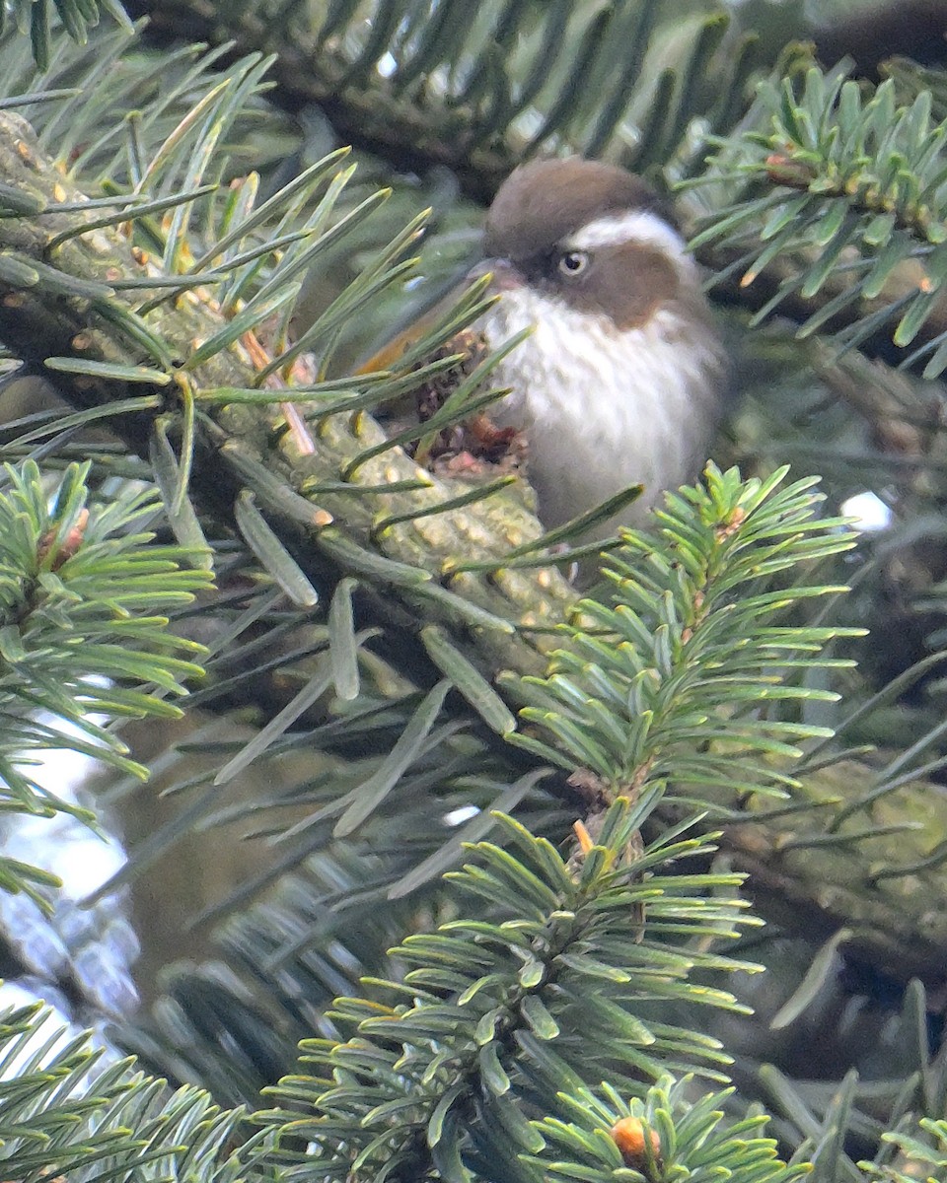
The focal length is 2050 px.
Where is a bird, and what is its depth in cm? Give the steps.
Location: (599, 337)
Edges: (563, 160), (634, 525)
Span in pixels = √((634 - 563)² + (525 - 160)²) = 372 px
Actual span ≈ 5.3 cm
Distance from the camera = focal length × actual span / span in pixels = 2050 × 5.3 / 372 = 29.2 cm
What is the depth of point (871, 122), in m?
0.208
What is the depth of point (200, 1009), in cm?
22.1
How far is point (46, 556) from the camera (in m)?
0.165
